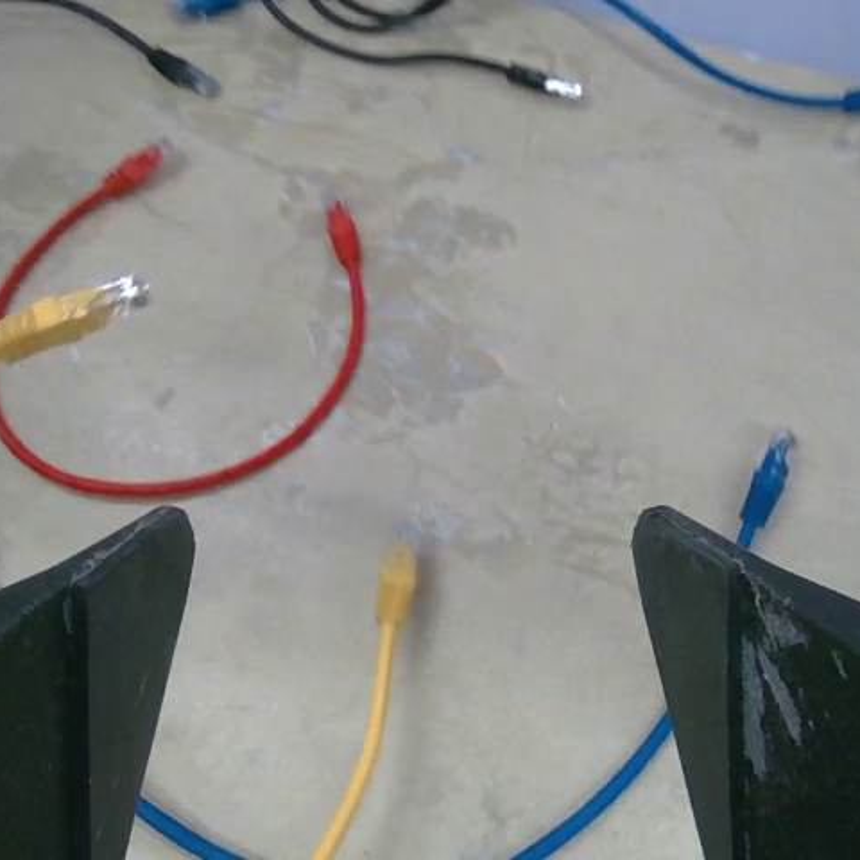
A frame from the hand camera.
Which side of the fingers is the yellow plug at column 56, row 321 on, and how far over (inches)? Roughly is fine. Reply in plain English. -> The TCP must translate sideways to align with the yellow plug at column 56, row 321, by 4 inches to the left.
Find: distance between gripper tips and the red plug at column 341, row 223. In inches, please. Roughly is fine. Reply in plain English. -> The Euclidean distance from the gripper fingertips to the red plug at column 341, row 223 is 11 inches.
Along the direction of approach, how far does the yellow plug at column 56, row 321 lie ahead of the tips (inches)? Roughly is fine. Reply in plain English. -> To be level with the yellow plug at column 56, row 321, the gripper must still advance 3 inches.
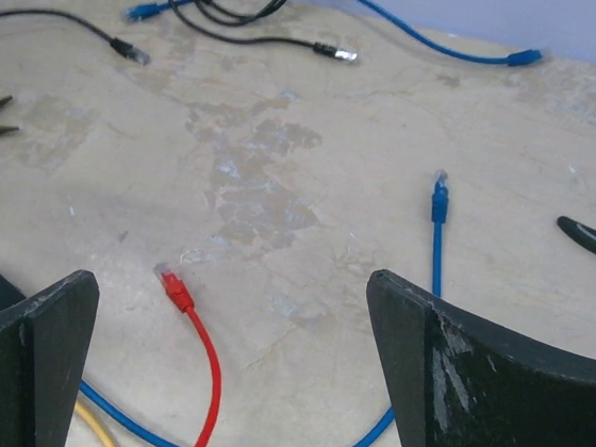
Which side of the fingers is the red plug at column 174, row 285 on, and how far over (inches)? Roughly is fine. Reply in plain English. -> The TCP must translate sideways to align with the red plug at column 174, row 285, by 2 inches to the left.
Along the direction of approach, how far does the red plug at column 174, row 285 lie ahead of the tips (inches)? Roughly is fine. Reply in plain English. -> To be level with the red plug at column 174, row 285, the gripper must still advance 5 inches.
